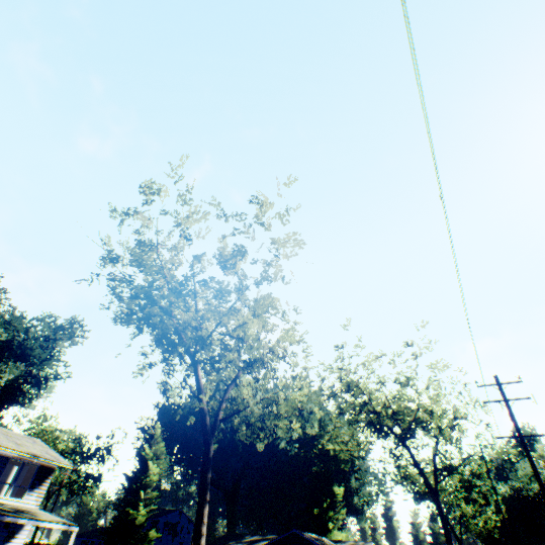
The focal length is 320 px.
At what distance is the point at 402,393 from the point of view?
41.5m

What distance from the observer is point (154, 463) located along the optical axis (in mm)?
47204

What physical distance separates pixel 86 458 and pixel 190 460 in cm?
1893

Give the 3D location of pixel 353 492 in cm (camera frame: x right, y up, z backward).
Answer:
(1609, -4444, -6524)

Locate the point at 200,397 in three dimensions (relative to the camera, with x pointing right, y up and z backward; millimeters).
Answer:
(-4264, -7443, -18812)

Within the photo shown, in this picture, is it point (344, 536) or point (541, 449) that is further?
point (541, 449)

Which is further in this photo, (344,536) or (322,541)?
(344,536)

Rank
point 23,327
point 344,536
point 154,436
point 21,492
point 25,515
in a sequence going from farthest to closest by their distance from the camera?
point 344,536 → point 154,436 → point 23,327 → point 21,492 → point 25,515

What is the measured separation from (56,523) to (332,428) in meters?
49.7

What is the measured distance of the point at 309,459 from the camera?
59.0m

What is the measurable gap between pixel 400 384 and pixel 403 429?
5.39m

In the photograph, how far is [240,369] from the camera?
23.1m

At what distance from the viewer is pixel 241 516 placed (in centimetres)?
7160

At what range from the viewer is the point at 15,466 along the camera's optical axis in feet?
84.7

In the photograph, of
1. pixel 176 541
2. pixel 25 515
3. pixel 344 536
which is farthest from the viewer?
pixel 176 541

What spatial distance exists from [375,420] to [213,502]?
49157 millimetres

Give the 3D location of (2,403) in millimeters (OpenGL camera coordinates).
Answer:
(-30499, -14931, -35024)

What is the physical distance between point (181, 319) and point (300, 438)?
2009 inches

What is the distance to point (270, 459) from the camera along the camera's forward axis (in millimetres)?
56181

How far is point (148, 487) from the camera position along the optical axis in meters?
45.0

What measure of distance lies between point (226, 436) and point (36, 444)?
1603 inches

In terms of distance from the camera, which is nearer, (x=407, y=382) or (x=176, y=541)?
(x=407, y=382)

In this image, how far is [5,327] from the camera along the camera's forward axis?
126 feet
